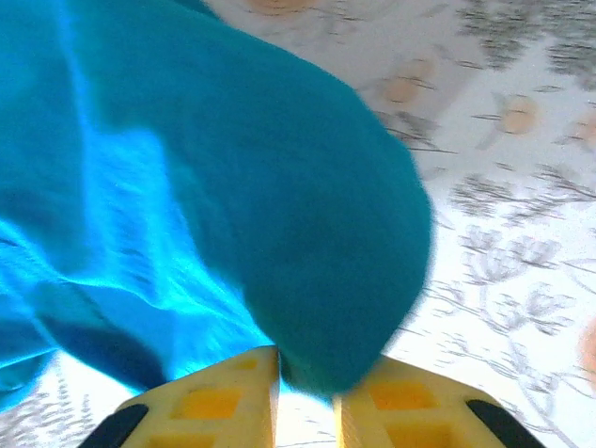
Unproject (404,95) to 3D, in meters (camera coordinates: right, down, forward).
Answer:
(0.045, -0.054, 0.154)

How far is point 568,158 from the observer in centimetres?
14.0

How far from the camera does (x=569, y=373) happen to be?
0.15 m

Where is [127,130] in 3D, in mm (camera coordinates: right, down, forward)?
(-60, -33, 128)

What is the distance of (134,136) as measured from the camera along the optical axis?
5.02 inches

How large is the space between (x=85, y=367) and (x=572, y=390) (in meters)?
0.25

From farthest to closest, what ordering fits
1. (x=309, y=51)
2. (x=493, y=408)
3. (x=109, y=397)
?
(x=109, y=397) → (x=309, y=51) → (x=493, y=408)

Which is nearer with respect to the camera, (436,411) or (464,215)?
(436,411)

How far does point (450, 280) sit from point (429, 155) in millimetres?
54

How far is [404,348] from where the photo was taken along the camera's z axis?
165 mm

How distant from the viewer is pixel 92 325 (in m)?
0.15

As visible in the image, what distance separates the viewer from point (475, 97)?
14.7 centimetres

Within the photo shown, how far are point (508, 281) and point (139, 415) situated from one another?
0.475 feet

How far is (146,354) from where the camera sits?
0.479 ft

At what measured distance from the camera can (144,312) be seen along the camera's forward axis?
14.5 centimetres

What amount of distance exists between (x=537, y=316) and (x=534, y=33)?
0.367 feet

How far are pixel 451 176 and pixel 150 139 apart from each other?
0.12 metres

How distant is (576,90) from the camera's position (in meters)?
0.14

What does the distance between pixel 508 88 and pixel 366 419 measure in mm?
139

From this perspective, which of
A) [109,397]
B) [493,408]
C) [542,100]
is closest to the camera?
[493,408]

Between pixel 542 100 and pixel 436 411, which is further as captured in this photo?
pixel 542 100

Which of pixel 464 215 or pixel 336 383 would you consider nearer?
pixel 336 383

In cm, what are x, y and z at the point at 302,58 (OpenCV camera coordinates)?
(0.2, -6.9, 15.4)
